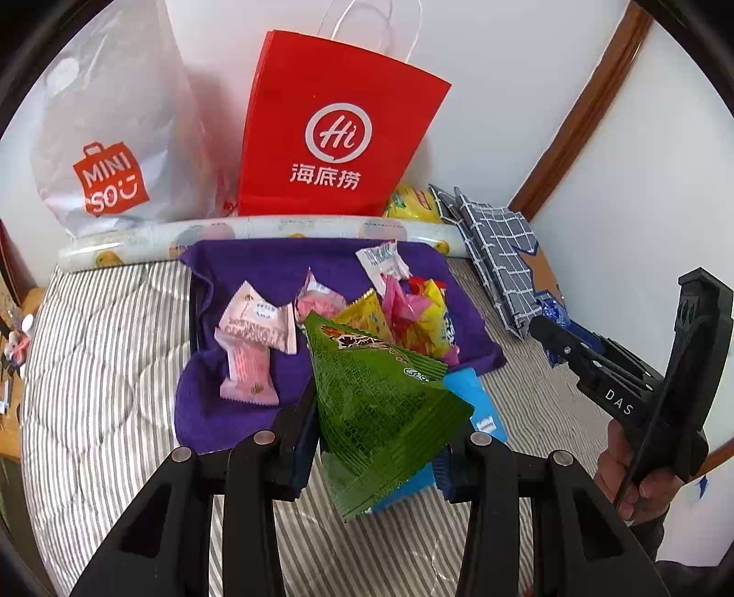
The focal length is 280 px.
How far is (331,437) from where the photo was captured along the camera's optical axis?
0.290 ft

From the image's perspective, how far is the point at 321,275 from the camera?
348 millimetres

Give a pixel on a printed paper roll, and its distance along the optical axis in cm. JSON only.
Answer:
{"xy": [257, 229], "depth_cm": 30.6}

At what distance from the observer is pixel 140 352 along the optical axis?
0.207 m

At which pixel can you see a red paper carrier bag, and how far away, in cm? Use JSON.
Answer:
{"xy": [330, 137], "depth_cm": 30.0}

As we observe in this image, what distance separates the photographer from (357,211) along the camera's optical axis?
0.409m

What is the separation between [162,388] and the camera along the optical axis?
0.200 m

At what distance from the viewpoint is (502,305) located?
44.0 centimetres

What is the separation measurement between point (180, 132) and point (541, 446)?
23.01 inches

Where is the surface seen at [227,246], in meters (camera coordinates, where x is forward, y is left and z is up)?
(0.287, 0.167, 0.076)

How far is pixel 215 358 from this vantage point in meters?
0.213

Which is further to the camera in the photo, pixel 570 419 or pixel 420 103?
pixel 570 419

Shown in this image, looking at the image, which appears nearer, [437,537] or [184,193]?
[437,537]

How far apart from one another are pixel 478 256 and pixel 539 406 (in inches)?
10.83

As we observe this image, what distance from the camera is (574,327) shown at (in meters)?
0.197

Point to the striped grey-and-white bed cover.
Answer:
(106, 367)

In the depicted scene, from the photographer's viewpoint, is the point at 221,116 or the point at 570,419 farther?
the point at 570,419

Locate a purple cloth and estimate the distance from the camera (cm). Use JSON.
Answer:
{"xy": [275, 266], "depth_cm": 32.5}

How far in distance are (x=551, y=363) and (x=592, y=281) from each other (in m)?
0.551

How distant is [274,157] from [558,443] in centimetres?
55.7

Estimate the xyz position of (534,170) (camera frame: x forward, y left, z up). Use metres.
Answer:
(0.595, -0.431, 0.381)
